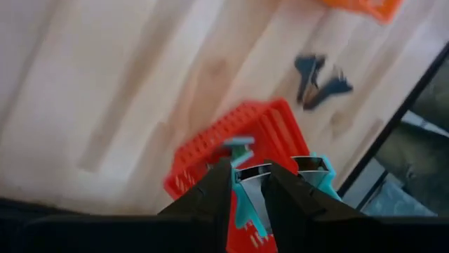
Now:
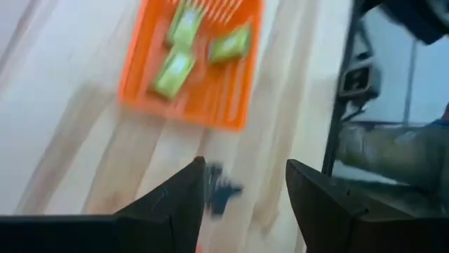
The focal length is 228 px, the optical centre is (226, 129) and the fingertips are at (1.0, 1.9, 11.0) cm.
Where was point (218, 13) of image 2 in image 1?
out of view
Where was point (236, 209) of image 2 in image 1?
[321, 110]
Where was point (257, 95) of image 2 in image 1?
out of view
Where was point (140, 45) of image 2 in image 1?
out of view
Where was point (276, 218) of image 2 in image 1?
[349, 128]
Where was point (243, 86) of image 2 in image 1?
out of view
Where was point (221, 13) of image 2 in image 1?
out of view
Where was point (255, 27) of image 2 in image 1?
out of view
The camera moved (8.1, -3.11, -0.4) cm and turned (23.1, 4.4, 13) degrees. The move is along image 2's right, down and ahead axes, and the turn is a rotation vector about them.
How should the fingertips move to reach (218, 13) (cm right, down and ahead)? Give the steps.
In image 1: out of view, so can't triangulate
Estimated depth ≈ 26.7 cm
Right of the camera = (x - centre x) * depth / focal length = (218 - 226) * 26.7 / 228 = -0.9 cm
Down from the camera = (y - centre y) * depth / focal length = (13 - 129) * 26.7 / 228 = -13.6 cm
Offset = (right, down, depth) - fingertips = (-0.9, -13.6, 26.7) - (1.0, 1.9, 11.0) = (-1.9, -15.5, 15.7) cm
Between the fingers? no
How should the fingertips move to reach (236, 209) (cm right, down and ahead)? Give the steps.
In image 1: (321, 110)
Lens distortion: small
Corrected for the turn = (321, 110) rotated by (-23.1, -4.4, -13) degrees = (307, 183)
Shift in x = 307 - 236 = 71 px
Pixels from centre = 307 - 226 = 81 px
Depth = (focal length * move right - pixels from centre * move ahead) / shift = (228 * 8.1 - 81 * (-0.4)) / 71 = (1846.8 - (-32.4)) / 71 = 1879.2 / 71 = 26.5 cm
Right of the camera = (x - centre x) * depth / focal length = (236 - 226) * 26.5 / 228 = 1.2 cm
Down from the camera = (y - centre y) * depth / focal length = (209 - 129) * 26.5 / 228 = 9.3 cm
Offset = (right, down, depth) - fingertips = (1.2, 9.3, 26.5) - (1.0, 1.9, 11.0) = (0.2, 7.4, 15.5) cm
Between the fingers? no
